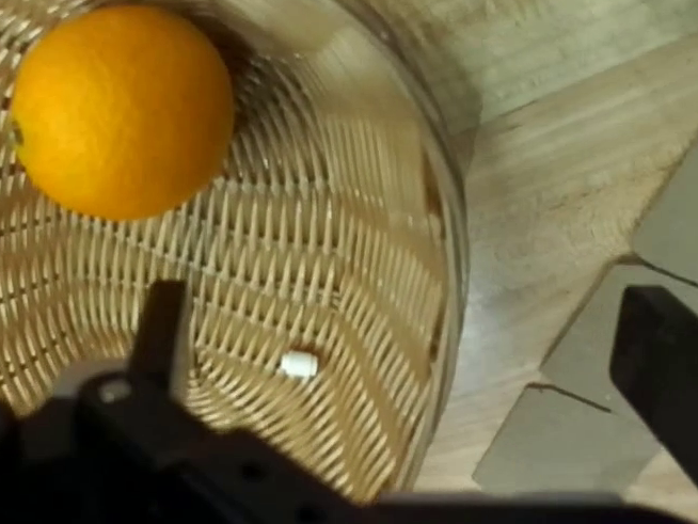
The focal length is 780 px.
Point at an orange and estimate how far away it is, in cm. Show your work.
Position in the image: (124, 106)
Endpoints: (17, 127), (232, 98)
Apparent size = √((232 − 17)² + (127 − 98)²) = 217 px
Actual size ≈ 5.5 cm
Distance from the camera = focal length × actual size / apparent size = 780 × 5.5 / 217 = 19.8 cm
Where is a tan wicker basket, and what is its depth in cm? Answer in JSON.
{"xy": [314, 247], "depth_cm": 24.9}
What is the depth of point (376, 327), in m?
0.231
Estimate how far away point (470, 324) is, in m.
0.250
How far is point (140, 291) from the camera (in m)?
0.271
